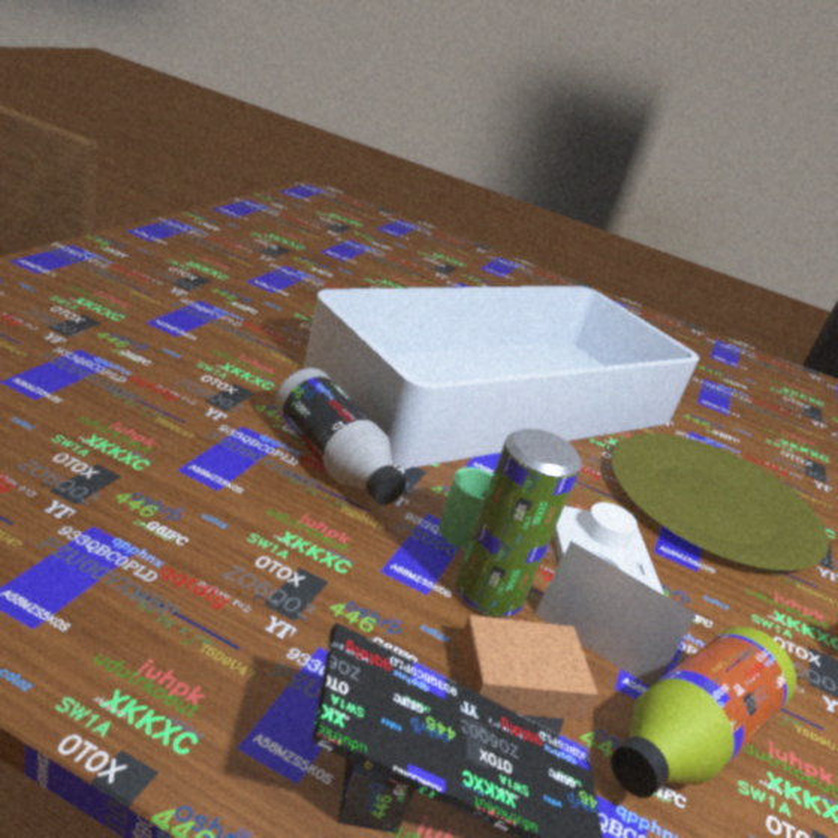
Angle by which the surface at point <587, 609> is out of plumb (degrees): 12°
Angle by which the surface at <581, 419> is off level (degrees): 90°
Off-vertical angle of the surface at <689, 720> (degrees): 60°
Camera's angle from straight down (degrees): 61°
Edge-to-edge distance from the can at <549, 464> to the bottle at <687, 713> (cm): 10.6 cm
